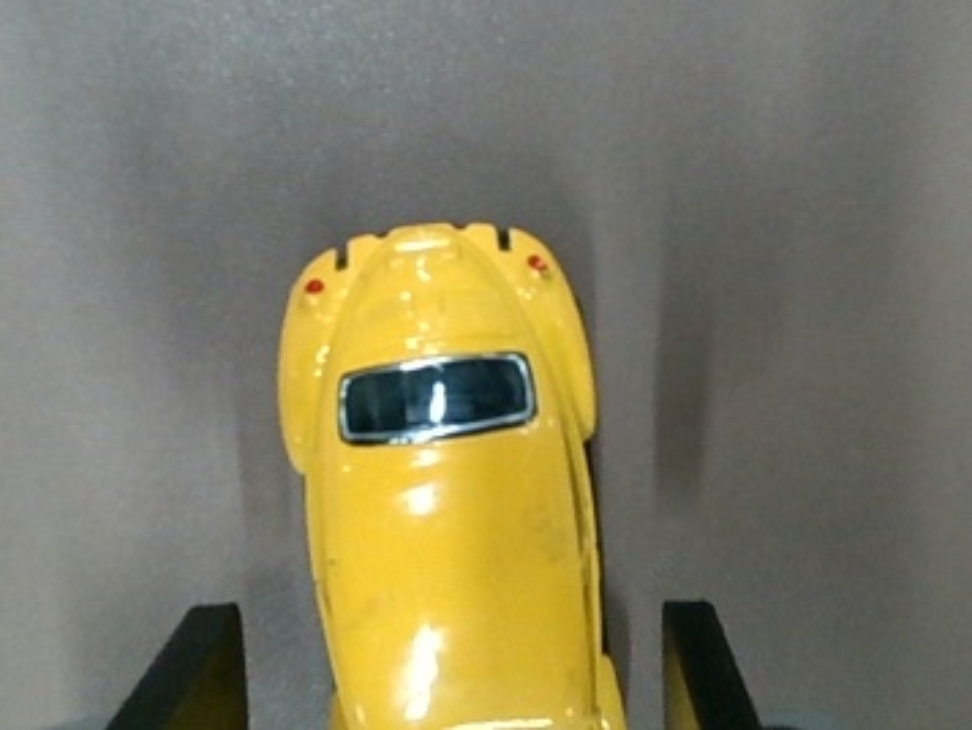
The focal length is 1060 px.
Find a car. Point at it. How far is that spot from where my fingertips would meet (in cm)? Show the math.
Where the fingertips would meet: pixel (454, 641), depth ≈ 16.4 cm
Car: pixel (436, 388), depth ≈ 14.8 cm
Ahead = object depth − fingertip depth = 14.8 − 16.4 = -1.6 cm
Right of the fingertips ≈ -0.1 cm
Down from the fingertips ≈ -4.2 cm
Distance = √(ahead² + right² + down²) = √((-1.6)² + (-0.1)² + (-4.2)²) = 4.5 cm
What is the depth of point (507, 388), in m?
0.149
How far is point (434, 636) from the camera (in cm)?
14.8
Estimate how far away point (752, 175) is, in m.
0.175
